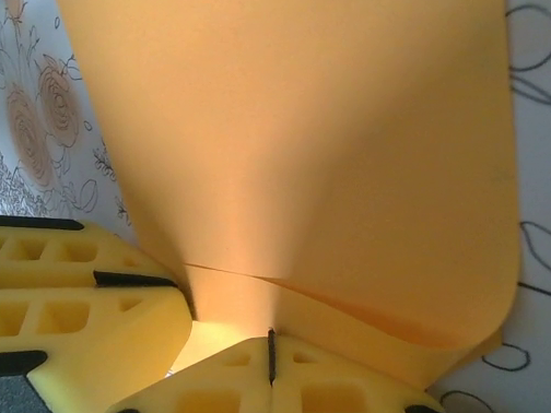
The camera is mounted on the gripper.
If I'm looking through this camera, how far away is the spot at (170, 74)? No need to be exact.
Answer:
~9 centimeters
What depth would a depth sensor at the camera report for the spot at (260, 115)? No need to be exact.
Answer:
~8 centimeters
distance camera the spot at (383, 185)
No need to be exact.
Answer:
~6 centimeters
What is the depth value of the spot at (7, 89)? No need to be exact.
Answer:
~16 centimeters
